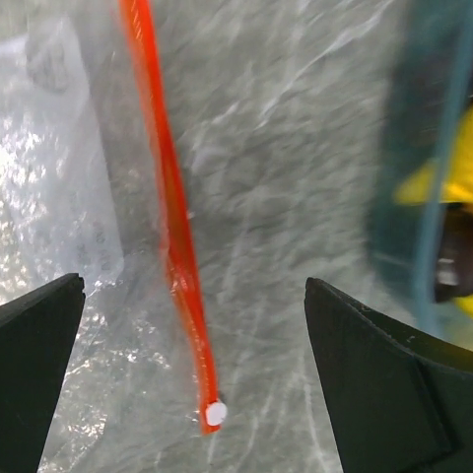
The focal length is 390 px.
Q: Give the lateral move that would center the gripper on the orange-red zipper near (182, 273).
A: left 1.0 centimeters
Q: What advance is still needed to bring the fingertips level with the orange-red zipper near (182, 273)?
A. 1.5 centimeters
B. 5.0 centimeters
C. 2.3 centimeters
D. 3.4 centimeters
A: B
